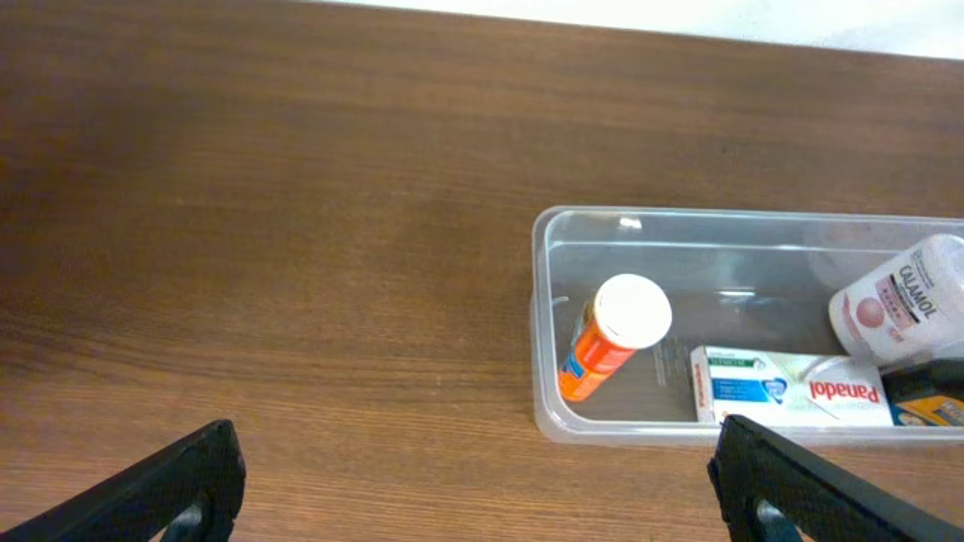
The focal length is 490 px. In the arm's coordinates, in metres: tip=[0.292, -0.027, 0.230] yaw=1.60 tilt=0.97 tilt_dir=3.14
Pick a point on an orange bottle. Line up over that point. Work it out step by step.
Orange bottle: at (612, 339)
Going straight down, the gripper lands at: (461, 515)
Gap right in the picture ~ 0.063 m
Gap up in the picture ~ 0.064 m
Picture right, in the arm's axes = (cos(yaw), sin(yaw)) = (cos(1.60), sin(1.60)) = (-0.029, 1.000)
Picture up, in the arm's axes = (-sin(yaw), cos(yaw)) = (-1.000, -0.029)
Move = gap right * picture right + gap up * picture up = 0.063 * (-0.029, 1.000) + 0.064 * (-1.000, -0.029) = (-0.066, 0.061) m
New position = tip + move = (0.292, -0.027) + (-0.066, 0.061) = (0.226, 0.034) m
Length of the move = sqrt((-0.066)**2 + 0.061**2) = 0.090 m
Lined up to begin with (within 0.02 m)? 0.090 >= 0.02, so no
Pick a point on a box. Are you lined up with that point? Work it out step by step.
Box: at (784, 383)
Going straight down, the gripper lands at: (461, 515)
Gap right in the picture ~ 0.213 m
Gap up in the picture ~ 0.080 m
Picture right, in the arm's axes = (cos(yaw), sin(yaw)) = (cos(1.60), sin(1.60)) = (-0.029, 1.000)
Picture up, in the arm's axes = (-sin(yaw), cos(yaw)) = (-1.000, -0.029)
Move = gap right * picture right + gap up * picture up = 0.213 * (-0.029, 1.000) + 0.080 * (-1.000, -0.029) = (-0.086, 0.211) m
New position = tip + move = (0.292, -0.027) + (-0.086, 0.211) = (0.206, 0.184) m
Length of the move = sqrt((-0.086)**2 + 0.211**2) = 0.228 m
Lined up (within 0.02 m)? 0.228 >= 0.02, so no
